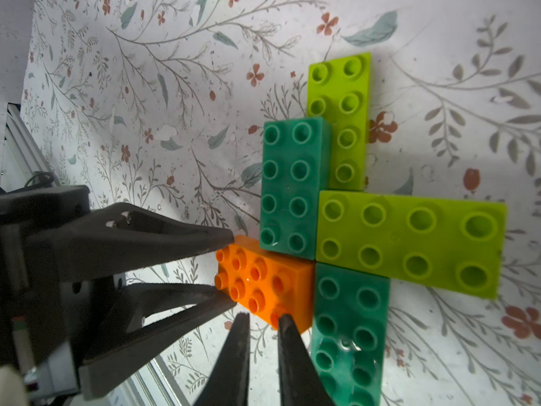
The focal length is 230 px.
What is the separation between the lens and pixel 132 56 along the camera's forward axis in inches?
9.28

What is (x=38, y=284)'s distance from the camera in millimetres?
92

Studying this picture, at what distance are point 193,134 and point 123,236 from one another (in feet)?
0.380

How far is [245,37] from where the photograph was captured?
167 millimetres

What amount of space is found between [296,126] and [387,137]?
54 millimetres

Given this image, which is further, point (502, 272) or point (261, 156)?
point (261, 156)

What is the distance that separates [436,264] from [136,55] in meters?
0.300

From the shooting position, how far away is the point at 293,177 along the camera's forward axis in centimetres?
11.1

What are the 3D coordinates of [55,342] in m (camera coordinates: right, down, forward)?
(-0.093, 0.056, 0.096)

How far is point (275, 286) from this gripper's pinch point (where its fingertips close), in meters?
0.024

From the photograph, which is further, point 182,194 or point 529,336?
point 182,194

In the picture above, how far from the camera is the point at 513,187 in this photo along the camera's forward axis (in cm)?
10.4

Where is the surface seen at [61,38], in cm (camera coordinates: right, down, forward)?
(-30.7, -22.5, 31.7)

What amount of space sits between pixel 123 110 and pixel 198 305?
8.98 inches

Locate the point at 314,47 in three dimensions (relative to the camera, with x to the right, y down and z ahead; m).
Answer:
(0.028, -0.092, 0.142)

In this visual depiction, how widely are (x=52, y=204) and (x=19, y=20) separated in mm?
552

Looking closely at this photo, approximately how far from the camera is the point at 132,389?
0.270m

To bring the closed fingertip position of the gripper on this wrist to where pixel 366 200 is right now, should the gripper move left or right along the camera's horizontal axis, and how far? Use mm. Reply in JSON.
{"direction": "right", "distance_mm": 42}

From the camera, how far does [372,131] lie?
0.130 m

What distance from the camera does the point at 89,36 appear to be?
10.94 inches

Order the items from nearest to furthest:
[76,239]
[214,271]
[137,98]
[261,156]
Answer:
[76,239], [261,156], [214,271], [137,98]

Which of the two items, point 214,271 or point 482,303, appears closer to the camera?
point 482,303

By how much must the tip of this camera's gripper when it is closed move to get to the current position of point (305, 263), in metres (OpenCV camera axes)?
(0.020, -0.021, 0.019)

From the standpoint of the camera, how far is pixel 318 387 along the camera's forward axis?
0.061m

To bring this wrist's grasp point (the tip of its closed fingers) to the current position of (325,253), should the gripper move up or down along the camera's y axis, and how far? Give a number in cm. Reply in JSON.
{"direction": "up", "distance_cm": 2.7}

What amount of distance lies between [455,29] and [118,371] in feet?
0.735

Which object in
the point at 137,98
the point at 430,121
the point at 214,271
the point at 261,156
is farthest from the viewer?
the point at 137,98
